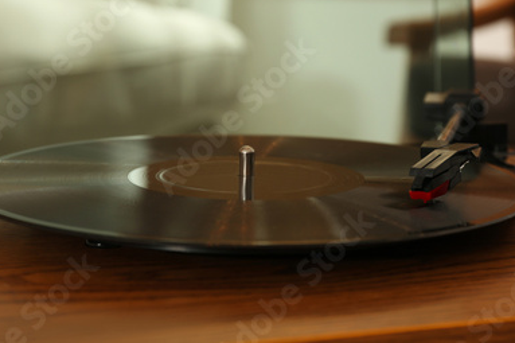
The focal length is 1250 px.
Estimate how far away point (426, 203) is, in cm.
60.7
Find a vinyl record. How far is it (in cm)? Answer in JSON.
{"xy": [218, 193], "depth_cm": 62.9}
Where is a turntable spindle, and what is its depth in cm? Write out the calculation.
Location: (246, 172)
Edge pixels: (246, 145), (246, 201)
Span in the image = 201 - 145 = 56 px
Physical span ~ 2.8 cm
Depth = focal length * physical span / span in the image = 1250 * 2.8 / 56 = 62.5 cm
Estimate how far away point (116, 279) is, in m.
0.550
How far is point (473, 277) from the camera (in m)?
0.560
